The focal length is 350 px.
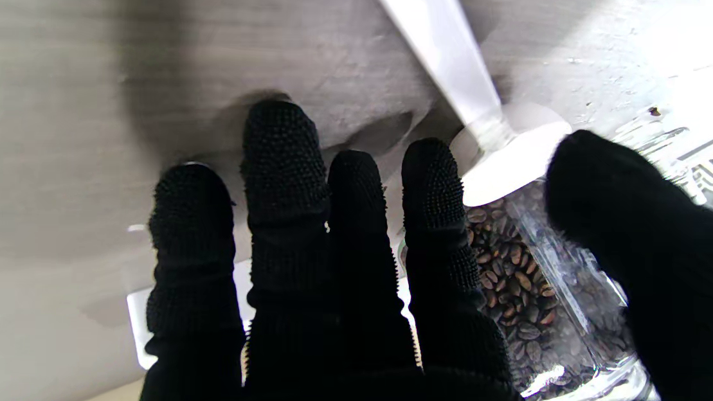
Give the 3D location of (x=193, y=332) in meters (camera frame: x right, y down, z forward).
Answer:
(-0.040, 0.032, 0.085)

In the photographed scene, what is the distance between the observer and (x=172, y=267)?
83 mm

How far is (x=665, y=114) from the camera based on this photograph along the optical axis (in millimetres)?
282

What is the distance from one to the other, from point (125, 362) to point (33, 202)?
259 millimetres

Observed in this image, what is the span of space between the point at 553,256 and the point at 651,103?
0.130m

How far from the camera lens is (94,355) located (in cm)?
21.3

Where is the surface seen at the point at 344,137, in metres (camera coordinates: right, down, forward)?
(-0.003, -0.018, 0.101)

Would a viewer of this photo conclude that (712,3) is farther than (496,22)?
Yes

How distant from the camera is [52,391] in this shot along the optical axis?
264 mm

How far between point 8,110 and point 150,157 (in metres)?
0.026

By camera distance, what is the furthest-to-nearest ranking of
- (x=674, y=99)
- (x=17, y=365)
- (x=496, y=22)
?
1. (x=674, y=99)
2. (x=17, y=365)
3. (x=496, y=22)

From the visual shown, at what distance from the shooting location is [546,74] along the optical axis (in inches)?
4.82

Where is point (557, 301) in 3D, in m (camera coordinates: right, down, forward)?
(0.106, 0.053, 0.187)

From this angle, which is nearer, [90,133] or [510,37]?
[90,133]

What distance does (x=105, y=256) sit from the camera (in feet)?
0.361

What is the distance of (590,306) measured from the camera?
0.636ft

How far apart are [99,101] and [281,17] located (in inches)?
1.37

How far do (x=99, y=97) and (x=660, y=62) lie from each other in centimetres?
22.0

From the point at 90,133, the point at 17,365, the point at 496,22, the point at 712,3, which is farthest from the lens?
the point at 17,365

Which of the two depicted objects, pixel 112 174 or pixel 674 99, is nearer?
pixel 112 174

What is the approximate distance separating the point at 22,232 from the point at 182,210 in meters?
0.040

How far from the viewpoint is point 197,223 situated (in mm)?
83

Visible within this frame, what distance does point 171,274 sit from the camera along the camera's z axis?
0.275 feet
